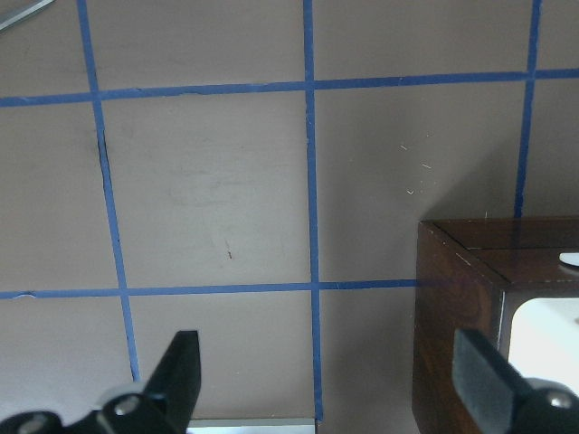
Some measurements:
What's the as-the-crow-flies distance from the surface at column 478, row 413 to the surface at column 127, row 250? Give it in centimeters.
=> 45.8 centimeters.
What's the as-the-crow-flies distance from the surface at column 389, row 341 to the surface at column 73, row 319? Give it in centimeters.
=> 39.5 centimeters.
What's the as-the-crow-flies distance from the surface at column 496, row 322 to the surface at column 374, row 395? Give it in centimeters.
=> 28.4 centimeters.
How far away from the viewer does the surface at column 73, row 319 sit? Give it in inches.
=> 20.5 inches.
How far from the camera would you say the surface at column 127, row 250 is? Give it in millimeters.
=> 508 millimeters.
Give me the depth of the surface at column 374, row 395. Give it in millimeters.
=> 539 millimeters.
